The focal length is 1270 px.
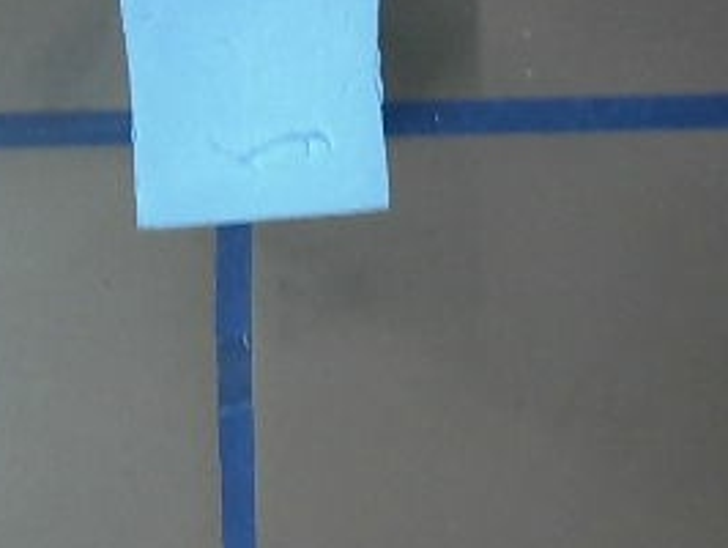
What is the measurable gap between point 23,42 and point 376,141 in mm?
108

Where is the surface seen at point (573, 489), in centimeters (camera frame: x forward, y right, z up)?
(39.1, 6.1, -6.4)

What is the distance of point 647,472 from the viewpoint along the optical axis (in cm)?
39.2

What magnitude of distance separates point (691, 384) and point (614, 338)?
2.7 centimetres

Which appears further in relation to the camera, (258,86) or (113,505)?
(113,505)

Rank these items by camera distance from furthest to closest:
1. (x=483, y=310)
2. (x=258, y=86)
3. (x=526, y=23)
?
1. (x=483, y=310)
2. (x=526, y=23)
3. (x=258, y=86)

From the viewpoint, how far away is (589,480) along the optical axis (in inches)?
15.38

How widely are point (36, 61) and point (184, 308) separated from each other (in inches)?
3.19

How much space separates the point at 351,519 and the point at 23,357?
4.29 inches

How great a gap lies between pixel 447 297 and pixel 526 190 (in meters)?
0.038

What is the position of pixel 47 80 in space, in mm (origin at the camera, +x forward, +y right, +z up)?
(338, -86, 52)

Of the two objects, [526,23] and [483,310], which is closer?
[526,23]

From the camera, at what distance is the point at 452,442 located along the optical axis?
382mm

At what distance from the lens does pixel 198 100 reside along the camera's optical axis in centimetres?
28.6

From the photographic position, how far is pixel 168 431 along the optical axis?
1.220 feet

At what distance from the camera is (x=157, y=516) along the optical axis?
38.0cm

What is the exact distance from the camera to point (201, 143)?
28.9cm

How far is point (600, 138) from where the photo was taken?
0.359 meters

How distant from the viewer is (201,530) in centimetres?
38.2

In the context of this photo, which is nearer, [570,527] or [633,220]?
[633,220]

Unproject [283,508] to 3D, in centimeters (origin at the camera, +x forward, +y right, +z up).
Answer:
(38.3, -2.4, -7.0)

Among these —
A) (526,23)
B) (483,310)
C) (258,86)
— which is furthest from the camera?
(483,310)

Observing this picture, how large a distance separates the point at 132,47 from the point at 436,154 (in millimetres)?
106
